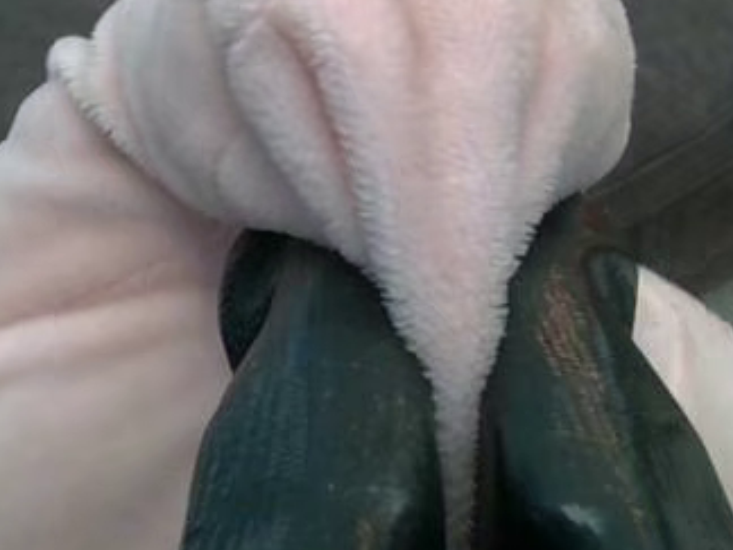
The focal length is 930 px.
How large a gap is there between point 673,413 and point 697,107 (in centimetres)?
59.9

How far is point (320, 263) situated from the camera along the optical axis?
71mm

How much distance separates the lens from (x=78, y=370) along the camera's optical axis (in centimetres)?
11.6

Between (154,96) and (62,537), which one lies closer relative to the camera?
(154,96)

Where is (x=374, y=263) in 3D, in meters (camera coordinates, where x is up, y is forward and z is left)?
(0.001, 0.067, -0.001)

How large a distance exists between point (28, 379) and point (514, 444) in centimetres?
7.7

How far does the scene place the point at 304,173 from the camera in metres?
0.070

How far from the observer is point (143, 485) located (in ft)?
0.379

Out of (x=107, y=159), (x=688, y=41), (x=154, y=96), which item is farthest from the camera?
(x=688, y=41)

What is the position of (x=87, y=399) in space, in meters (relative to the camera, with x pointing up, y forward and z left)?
(-0.015, 0.116, 0.035)

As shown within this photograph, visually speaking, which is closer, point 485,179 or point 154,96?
point 485,179

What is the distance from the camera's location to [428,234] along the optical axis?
6.6cm

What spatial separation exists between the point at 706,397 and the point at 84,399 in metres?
0.089

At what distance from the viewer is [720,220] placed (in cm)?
69.9

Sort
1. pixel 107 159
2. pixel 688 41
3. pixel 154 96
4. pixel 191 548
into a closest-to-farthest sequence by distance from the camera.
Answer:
pixel 191 548, pixel 154 96, pixel 107 159, pixel 688 41

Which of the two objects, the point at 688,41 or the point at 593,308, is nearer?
the point at 593,308

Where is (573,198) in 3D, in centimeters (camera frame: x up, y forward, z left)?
(0.7, 7.9, -1.8)

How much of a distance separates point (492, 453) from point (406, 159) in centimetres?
2.1

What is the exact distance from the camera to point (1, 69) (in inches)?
17.15

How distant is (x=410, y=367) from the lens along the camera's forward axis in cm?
6.4

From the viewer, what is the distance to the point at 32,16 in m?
0.474

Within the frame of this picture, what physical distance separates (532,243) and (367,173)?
1.4 centimetres
